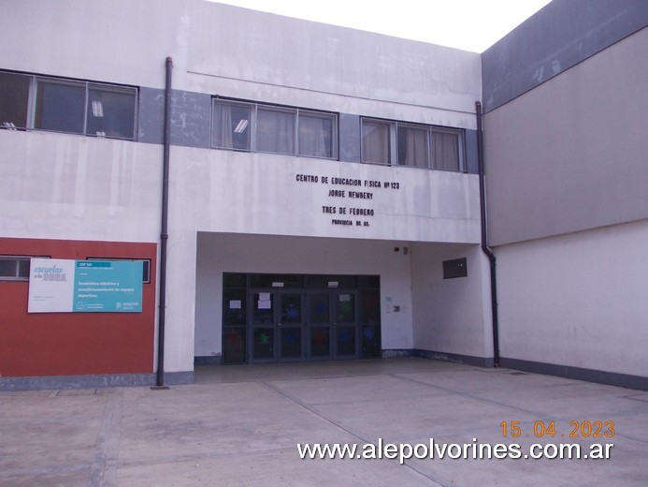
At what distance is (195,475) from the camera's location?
5.61 metres

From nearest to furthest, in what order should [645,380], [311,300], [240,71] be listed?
[645,380] < [240,71] < [311,300]

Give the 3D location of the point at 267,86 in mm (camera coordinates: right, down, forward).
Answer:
(-1262, -3524, 12508)

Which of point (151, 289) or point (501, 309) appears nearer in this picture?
point (151, 289)

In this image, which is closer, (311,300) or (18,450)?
(18,450)

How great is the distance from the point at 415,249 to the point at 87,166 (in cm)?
963

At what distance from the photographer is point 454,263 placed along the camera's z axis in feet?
49.2

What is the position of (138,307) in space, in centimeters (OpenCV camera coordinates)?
(-366, 127, 1100)

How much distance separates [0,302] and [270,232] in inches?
209

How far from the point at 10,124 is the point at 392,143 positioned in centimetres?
830

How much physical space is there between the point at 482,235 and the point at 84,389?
9757 mm

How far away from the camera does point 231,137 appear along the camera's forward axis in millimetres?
12250

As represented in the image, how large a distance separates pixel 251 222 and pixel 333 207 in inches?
78.1

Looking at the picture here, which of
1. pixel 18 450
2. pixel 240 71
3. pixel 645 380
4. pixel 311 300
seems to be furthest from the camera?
pixel 311 300

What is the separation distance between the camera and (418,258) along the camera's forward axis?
16688 millimetres

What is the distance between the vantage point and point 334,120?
43.4 feet

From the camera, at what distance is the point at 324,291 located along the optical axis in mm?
15984

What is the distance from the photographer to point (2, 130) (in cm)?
1049

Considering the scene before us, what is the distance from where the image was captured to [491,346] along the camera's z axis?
13805 mm

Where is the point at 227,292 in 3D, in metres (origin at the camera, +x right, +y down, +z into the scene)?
(-2.59, 1.32, 14.92)

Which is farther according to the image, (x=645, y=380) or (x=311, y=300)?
(x=311, y=300)

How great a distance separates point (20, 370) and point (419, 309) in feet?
34.5

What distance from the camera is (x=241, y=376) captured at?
1266 cm
